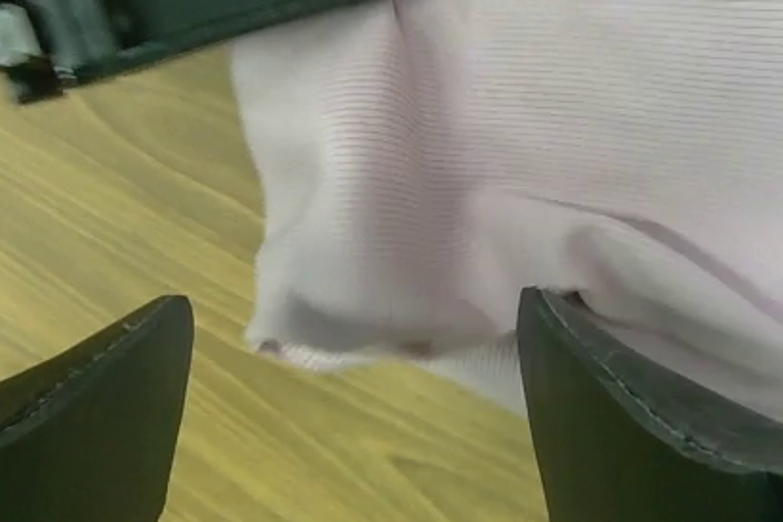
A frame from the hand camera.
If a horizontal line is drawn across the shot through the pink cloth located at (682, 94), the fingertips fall below it.
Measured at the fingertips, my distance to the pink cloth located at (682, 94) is 8.2 cm.
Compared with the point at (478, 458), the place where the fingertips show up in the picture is higher.
